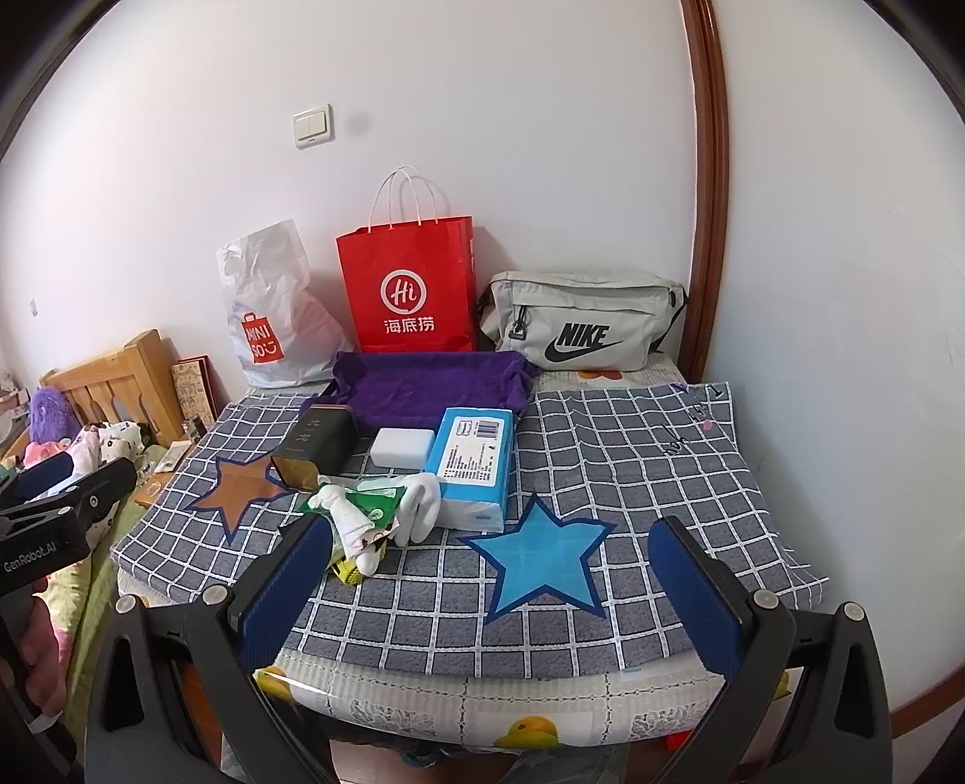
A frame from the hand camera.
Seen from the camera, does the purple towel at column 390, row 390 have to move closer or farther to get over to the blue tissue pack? closer
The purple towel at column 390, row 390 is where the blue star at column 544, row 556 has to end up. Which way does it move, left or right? left
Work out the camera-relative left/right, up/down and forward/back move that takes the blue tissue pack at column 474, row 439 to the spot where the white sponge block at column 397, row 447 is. left by 0.104 m, down by 0.015 m, forward by 0.038 m
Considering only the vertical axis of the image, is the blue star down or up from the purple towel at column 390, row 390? down
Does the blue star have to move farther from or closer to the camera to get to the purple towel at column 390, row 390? farther
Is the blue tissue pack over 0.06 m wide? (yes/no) yes
